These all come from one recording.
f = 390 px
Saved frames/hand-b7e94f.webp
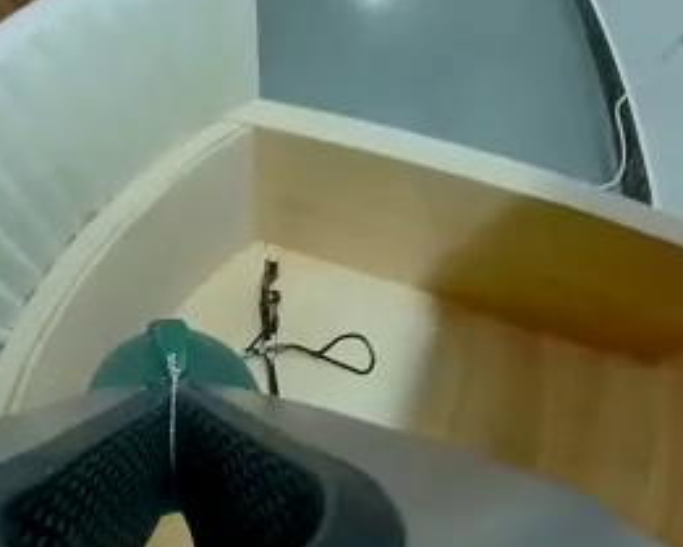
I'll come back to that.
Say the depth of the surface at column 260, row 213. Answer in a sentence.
I'd estimate 213mm.
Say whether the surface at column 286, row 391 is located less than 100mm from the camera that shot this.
no
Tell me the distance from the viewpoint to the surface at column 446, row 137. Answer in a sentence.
It's 1046mm away.
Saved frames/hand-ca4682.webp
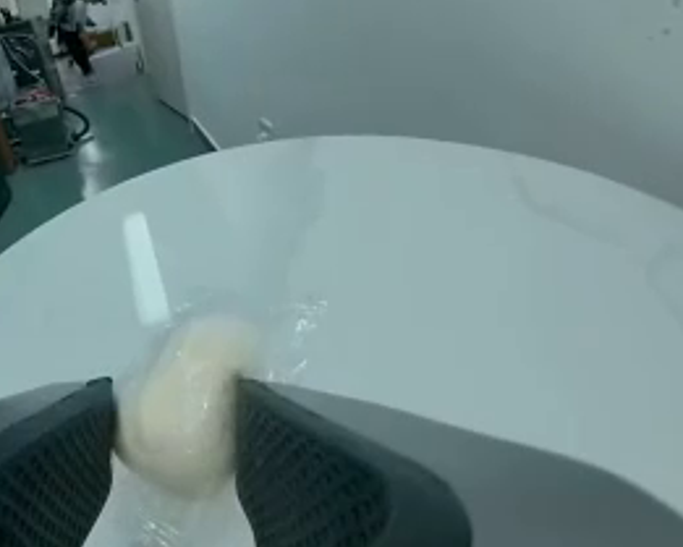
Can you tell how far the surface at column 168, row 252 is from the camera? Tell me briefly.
Looks like 253mm.
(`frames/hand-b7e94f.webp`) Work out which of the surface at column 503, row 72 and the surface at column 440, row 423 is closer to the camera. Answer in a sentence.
The surface at column 440, row 423 is nearer.
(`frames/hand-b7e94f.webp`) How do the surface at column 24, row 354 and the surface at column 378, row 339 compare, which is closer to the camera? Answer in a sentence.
That would be the surface at column 24, row 354.
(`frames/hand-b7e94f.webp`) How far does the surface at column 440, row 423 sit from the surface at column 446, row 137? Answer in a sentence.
That's roughly 949mm.
